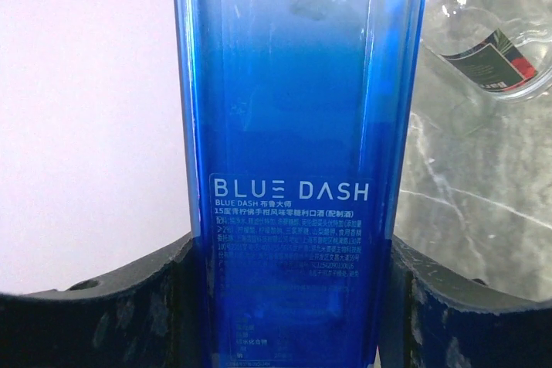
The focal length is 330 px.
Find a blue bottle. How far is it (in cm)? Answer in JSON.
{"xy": [296, 66], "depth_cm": 9.3}
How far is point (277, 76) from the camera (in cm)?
9.3
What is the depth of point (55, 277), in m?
0.46
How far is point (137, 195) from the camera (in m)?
0.51
